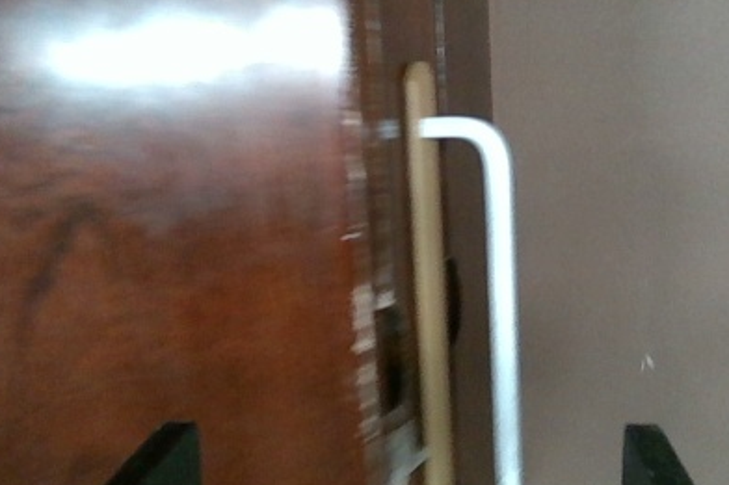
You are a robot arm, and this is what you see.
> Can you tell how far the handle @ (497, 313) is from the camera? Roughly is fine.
approximately 27 cm
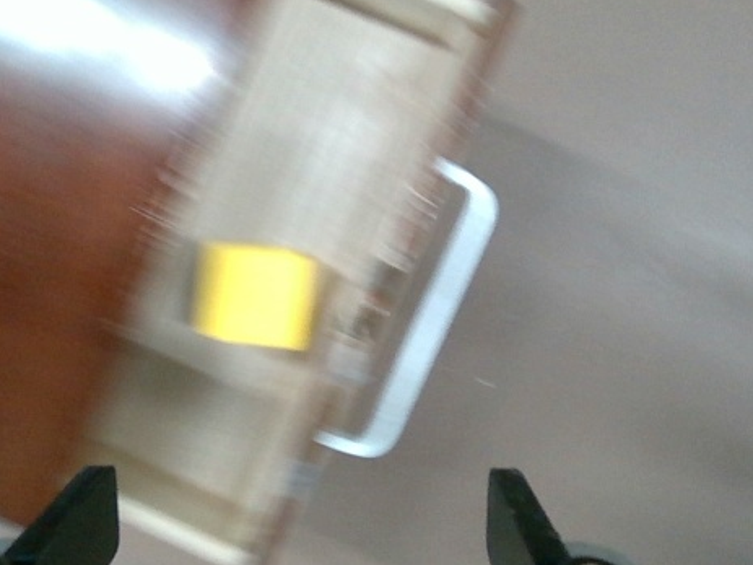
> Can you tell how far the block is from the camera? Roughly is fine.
approximately 34 cm
